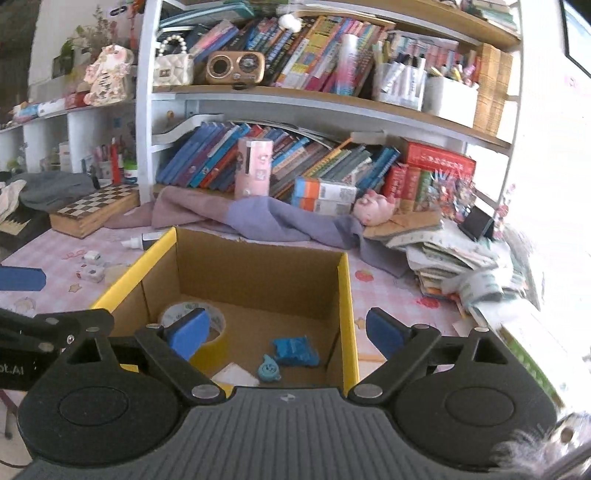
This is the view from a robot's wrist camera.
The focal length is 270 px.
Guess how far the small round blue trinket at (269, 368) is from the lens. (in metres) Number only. 0.297
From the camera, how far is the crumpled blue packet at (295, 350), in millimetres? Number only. 315
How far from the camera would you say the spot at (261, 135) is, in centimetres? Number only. 65.2
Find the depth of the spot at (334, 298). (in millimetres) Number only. 349
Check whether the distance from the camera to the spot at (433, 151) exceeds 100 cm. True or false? false
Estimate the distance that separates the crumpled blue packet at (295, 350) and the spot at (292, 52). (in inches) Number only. 25.0
